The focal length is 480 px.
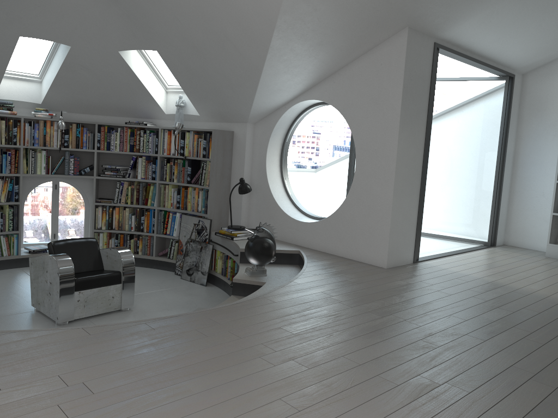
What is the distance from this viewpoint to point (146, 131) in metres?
7.01

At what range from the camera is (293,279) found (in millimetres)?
4329

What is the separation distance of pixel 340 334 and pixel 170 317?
1118mm

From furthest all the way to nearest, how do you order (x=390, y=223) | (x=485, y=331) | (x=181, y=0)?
(x=390, y=223)
(x=181, y=0)
(x=485, y=331)

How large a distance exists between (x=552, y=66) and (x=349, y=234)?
12.8 ft

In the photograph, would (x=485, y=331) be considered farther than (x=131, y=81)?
No

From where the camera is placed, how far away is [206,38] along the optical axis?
5.00m

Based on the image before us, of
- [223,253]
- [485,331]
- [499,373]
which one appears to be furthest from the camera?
[223,253]

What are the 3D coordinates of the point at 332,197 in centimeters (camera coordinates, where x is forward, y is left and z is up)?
(2542, -282, -15)

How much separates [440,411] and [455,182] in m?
26.9

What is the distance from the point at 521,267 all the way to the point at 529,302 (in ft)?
5.10

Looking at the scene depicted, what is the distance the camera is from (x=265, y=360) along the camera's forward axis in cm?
263

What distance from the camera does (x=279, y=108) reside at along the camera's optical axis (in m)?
6.13

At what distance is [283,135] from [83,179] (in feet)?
10.2

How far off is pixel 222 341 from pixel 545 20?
4956mm

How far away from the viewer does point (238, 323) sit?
10.3 feet

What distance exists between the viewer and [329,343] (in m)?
2.92

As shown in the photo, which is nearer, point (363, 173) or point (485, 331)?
point (485, 331)

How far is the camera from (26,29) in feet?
17.8

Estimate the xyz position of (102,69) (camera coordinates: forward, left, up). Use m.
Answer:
(6.29, 2.30, 1.63)

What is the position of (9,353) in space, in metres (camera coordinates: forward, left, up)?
(2.50, 1.39, -0.82)

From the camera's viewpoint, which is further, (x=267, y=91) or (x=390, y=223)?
(x=267, y=91)

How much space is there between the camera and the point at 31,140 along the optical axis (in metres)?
6.51
